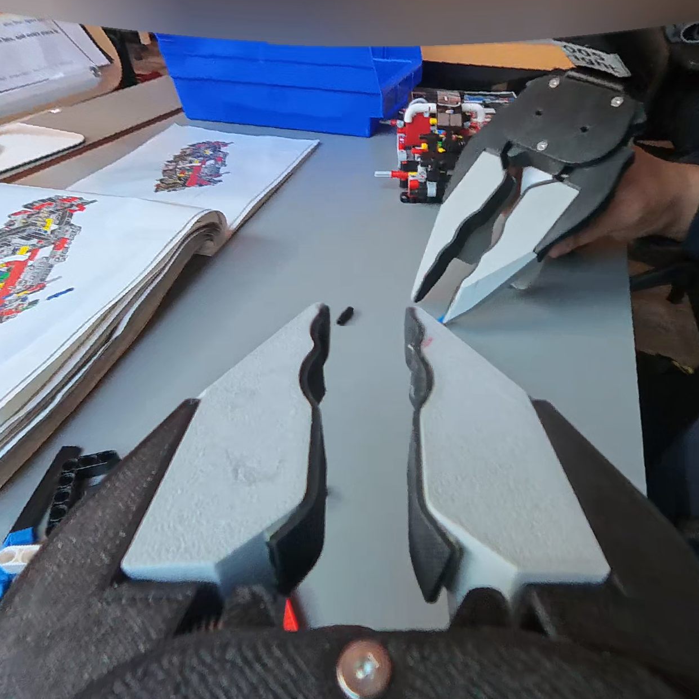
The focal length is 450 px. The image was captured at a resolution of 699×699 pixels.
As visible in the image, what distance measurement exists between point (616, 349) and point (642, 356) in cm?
12.6

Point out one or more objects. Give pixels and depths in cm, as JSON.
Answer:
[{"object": "partly built model", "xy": [431, 157], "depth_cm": 38.1}, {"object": "blue bin", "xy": [291, 86], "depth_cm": 55.2}, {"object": "thick open instruction booklet", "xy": [4, 280], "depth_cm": 30.7}, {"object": "black pin", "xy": [344, 315], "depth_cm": 29.3}]

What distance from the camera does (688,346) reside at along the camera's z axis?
1.229 metres

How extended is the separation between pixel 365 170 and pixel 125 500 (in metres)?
0.470

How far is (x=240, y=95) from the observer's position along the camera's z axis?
585 mm

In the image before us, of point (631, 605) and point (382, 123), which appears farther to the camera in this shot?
point (382, 123)

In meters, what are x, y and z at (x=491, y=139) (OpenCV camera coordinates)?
(0.089, -0.130, 0.279)

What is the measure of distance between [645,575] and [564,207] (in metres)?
0.231

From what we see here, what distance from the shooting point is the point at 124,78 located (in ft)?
7.103

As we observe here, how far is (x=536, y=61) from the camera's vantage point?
2.175 ft

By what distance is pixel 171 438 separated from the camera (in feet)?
0.282

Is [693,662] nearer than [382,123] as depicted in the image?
Yes

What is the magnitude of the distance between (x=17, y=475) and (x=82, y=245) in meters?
0.176

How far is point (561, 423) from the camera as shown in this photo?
0.087 metres

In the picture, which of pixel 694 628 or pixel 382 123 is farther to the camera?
pixel 382 123

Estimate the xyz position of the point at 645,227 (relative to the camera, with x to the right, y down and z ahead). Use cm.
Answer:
(21.5, -8.8, 31.8)

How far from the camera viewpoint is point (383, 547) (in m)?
0.185

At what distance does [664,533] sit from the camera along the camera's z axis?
6.6 centimetres
